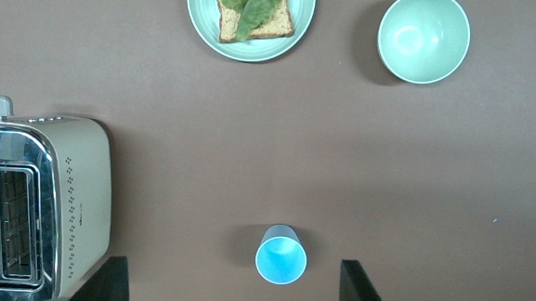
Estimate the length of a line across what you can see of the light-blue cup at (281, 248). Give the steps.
Real size ≈ 9.2 cm
Opposite edges: (281, 225), (281, 283)
Apparent size = 283 - 225 = 58 px
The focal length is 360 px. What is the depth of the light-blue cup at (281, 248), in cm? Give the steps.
Depth = focal length × real size / apparent size = 360 × 9.2 / 58 = 57.1 cm
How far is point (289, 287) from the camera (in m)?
0.64
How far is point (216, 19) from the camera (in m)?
0.57
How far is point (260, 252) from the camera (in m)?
0.57
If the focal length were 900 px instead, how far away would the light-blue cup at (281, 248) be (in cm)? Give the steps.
Depth = focal length × real size / apparent size = 900 × 9.2 / 58 = 142.8 cm
